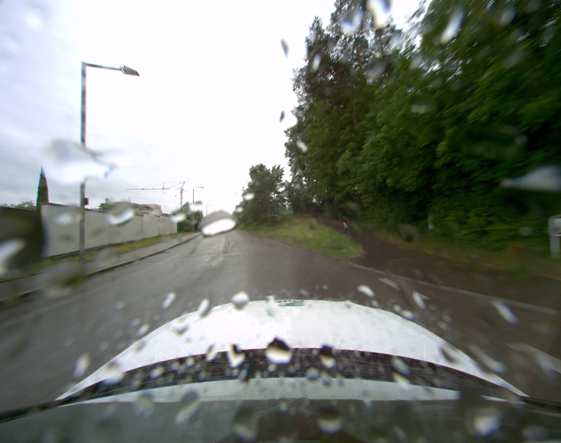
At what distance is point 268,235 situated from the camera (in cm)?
2104

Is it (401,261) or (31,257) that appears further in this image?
(31,257)

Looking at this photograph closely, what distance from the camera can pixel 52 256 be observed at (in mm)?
8436

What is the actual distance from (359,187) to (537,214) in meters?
9.31

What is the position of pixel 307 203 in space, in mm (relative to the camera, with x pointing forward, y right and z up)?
(32002, 3515, 2613)

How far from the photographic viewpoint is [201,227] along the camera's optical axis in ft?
190

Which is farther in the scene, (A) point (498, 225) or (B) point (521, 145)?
(A) point (498, 225)

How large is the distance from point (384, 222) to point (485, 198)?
20.5 ft

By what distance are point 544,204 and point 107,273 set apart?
1261cm

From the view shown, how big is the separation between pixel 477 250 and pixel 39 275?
532 inches

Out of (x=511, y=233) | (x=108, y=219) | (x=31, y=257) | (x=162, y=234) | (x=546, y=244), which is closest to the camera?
(x=546, y=244)

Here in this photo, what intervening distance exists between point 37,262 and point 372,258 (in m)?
12.3

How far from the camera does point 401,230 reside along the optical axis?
1110 cm

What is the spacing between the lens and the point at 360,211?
53.4 feet

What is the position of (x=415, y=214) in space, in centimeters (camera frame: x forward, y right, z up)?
(1086, 678, 31)

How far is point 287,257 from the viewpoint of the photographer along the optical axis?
27.6ft

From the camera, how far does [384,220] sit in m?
12.8

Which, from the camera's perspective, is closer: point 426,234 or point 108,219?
point 426,234

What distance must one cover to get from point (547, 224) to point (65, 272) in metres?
13.6

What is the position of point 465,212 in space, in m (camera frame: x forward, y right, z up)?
(7.47, 6.43, 0.25)

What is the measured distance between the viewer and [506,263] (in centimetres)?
554

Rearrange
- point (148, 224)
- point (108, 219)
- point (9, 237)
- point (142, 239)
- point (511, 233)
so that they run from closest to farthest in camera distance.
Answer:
point (511, 233), point (9, 237), point (108, 219), point (142, 239), point (148, 224)

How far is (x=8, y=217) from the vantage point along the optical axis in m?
7.07
